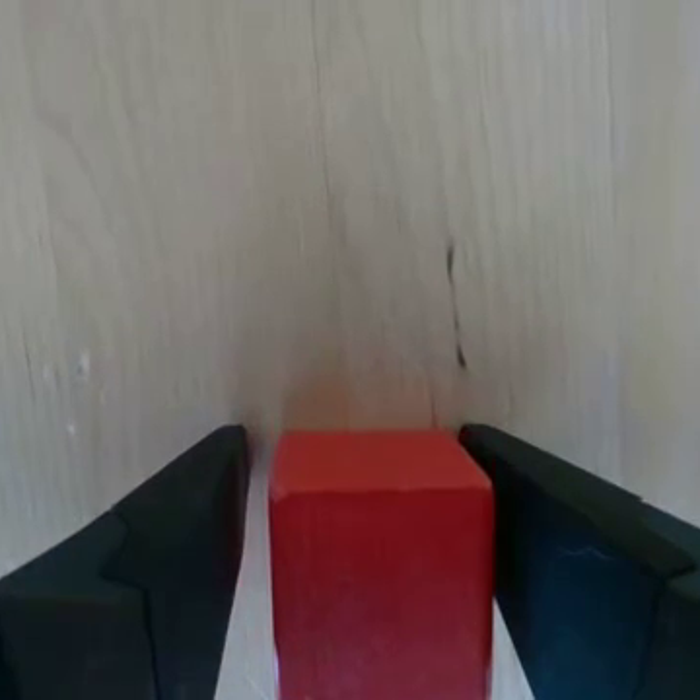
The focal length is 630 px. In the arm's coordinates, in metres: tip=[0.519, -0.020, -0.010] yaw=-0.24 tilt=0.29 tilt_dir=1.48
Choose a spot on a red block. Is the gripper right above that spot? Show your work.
Red block: pixel (380, 494)
Spot straight below the gripper: (366, 452)
Error right in the picture ≈ 0.000 m
Error up in the picture ≈ 0.002 m
Picture right, in the arm's axes = (cos(yaw), sin(yaw)) = (cos(-0.24), sin(-0.24)) = (0.971, -0.238)
Picture up, in the arm's axes = (-sin(yaw), cos(yaw)) = (0.238, 0.971)
Move = error right × picture right + error up × picture up = 0.000 × (0.971, -0.238) + 0.002 × (0.238, 0.971) = (0.000, 0.002) m
Goal = tip + move = (0.519, -0.020) + (0.000, 0.002) = (0.519, -0.018) m
Length of the move = √(0.000² + 0.002²) = 0.002 m
Lined up (within 0.02 m)? 0.002 < 0.02, so yes
